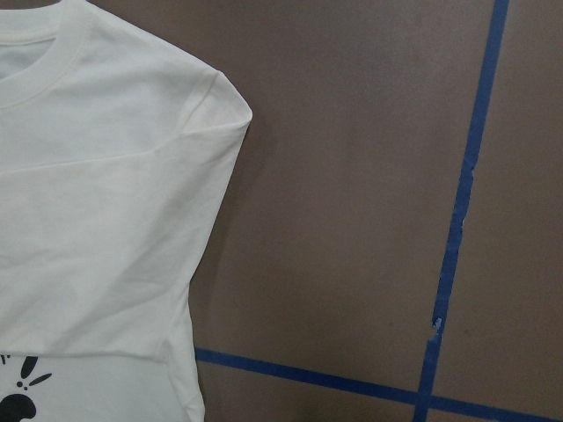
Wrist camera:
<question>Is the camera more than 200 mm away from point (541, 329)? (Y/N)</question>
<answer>Y</answer>
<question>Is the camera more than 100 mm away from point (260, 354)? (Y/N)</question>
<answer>Y</answer>
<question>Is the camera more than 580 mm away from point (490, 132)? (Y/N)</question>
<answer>N</answer>
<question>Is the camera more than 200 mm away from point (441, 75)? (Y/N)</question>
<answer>Y</answer>
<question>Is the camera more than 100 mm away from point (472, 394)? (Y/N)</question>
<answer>Y</answer>
